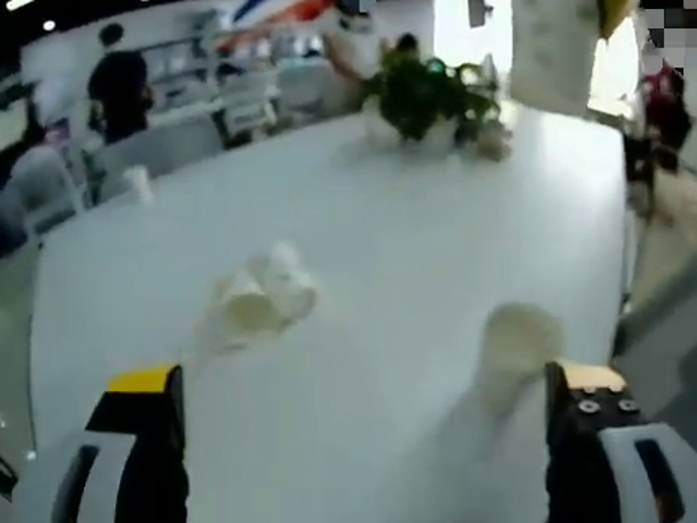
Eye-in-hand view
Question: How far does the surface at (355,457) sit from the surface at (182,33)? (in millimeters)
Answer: 5402mm.

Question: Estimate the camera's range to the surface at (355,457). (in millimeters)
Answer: 246mm.

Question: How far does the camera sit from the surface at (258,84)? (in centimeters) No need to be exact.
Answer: 256cm.

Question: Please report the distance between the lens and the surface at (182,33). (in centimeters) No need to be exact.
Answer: 342cm.

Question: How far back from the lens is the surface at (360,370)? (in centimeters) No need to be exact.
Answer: 33cm.

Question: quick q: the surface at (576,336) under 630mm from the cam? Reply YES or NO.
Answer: YES.

